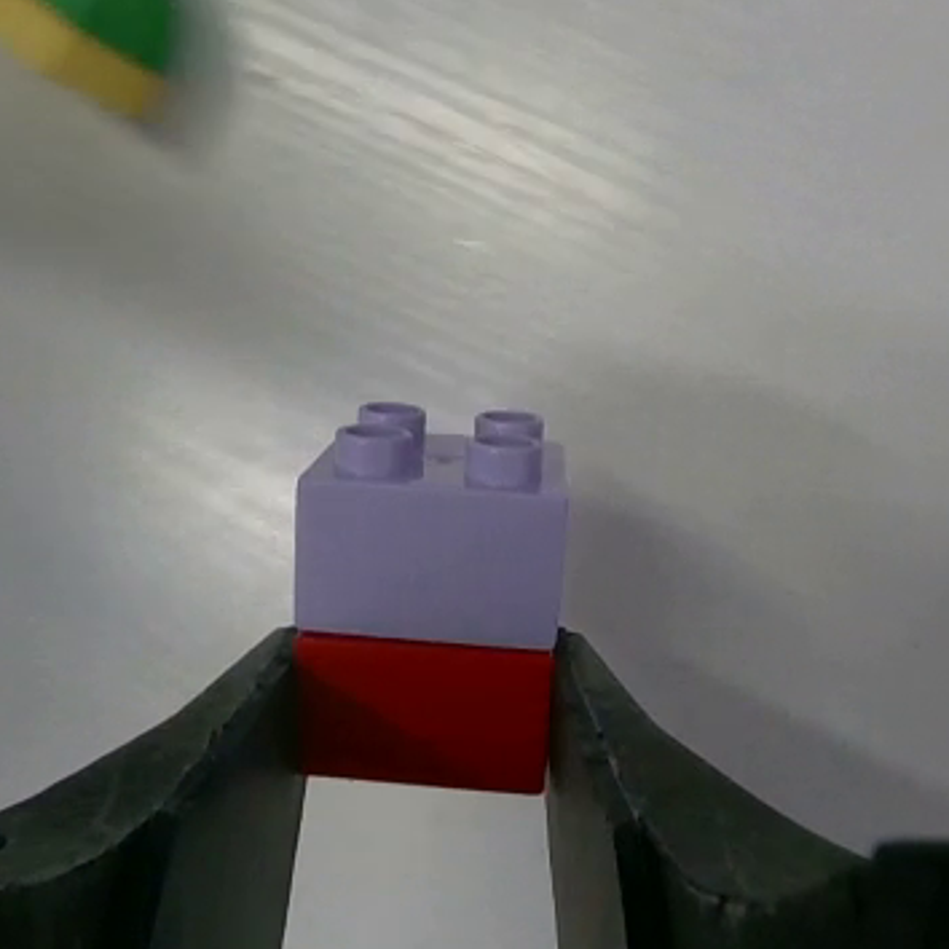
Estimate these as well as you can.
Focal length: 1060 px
1. How wide is the lilac brick seen at (438, 550), so I know how far to open the claw? Tell me briefly.
Looks like 3.2 cm.
2. Tell me the distance from the viewpoint to the lilac brick seen at (438, 550). Tell me briefly.
12.8 cm or so.
3. What is the distance between the lilac brick seen at (438, 550) and the red lego seen at (451, 717), measured point to point? Answer in a sentence.
The distance is about 2.1 cm.
4. What's the z-distance of the red lego from the camera? Answer in a sentence.
Its depth is about 13.2 cm.
